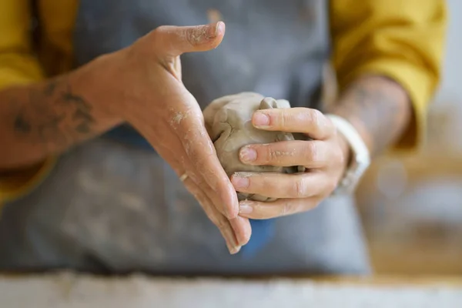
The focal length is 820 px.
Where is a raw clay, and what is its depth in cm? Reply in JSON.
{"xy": [244, 133], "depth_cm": 57.2}
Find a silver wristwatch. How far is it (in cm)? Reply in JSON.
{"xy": [356, 155], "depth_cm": 70.4}
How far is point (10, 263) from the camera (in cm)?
87.1
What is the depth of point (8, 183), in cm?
80.5
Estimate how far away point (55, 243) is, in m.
0.861
